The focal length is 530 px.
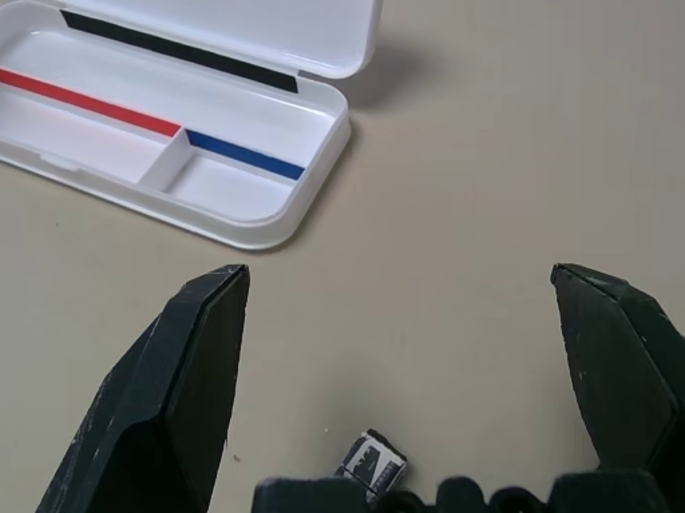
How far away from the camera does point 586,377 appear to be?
103mm

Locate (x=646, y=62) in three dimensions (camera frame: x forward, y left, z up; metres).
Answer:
(0.278, -0.166, 0.106)

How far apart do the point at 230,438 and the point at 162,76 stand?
18.2 cm

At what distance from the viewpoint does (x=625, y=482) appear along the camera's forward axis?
0.06m

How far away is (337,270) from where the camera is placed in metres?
0.20

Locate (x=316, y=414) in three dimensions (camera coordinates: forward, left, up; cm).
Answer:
(17.4, 0.9, -5.2)

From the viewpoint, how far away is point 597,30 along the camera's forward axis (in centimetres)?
29.4

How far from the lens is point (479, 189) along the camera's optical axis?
227mm

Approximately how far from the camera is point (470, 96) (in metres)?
0.26

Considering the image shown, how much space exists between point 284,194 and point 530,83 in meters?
0.14

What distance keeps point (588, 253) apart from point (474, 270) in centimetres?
4.9

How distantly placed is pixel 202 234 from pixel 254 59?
0.09 meters

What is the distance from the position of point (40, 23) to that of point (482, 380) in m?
0.28

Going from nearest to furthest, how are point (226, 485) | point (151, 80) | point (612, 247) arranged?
1. point (226, 485)
2. point (612, 247)
3. point (151, 80)

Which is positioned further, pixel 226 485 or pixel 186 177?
pixel 186 177

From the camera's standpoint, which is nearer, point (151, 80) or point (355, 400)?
point (355, 400)

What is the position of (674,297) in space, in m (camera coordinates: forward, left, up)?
(0.198, -0.129, -0.016)

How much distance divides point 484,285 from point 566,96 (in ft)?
0.41

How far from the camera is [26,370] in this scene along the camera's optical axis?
7.22 inches

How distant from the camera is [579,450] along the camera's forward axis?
0.544 ft

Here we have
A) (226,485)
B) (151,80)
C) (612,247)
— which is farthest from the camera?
(151,80)

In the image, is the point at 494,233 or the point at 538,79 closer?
the point at 494,233

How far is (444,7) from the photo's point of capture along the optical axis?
303 mm
